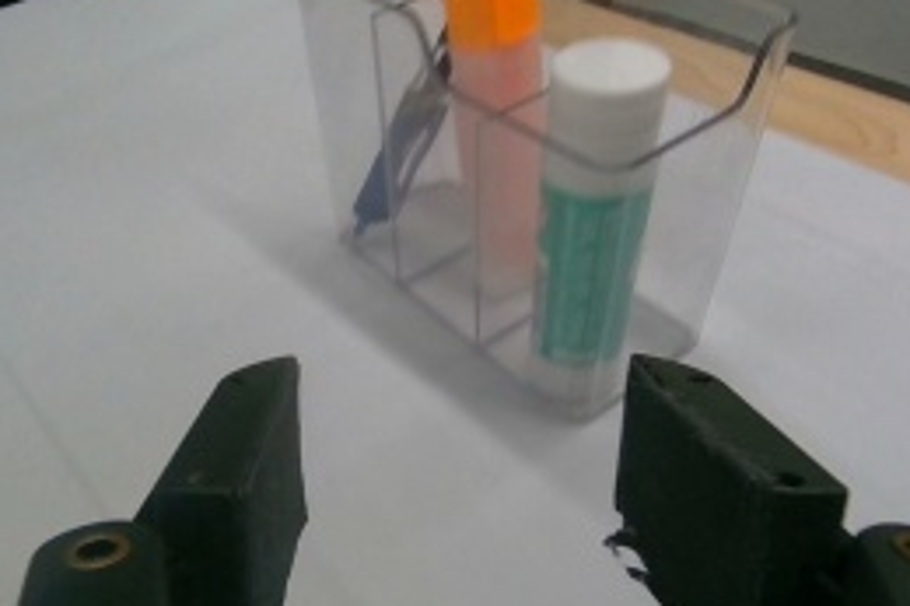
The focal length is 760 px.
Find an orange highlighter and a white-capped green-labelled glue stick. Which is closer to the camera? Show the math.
Orange highlighter: at (502, 173), depth ≈ 18.7 cm
White-capped green-labelled glue stick: at (610, 71), depth ≈ 16.5 cm
Depths: 16.5 < 18.7
Closer: white-capped green-labelled glue stick
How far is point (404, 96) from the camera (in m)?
0.205
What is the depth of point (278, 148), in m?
0.339
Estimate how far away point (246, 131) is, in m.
0.351
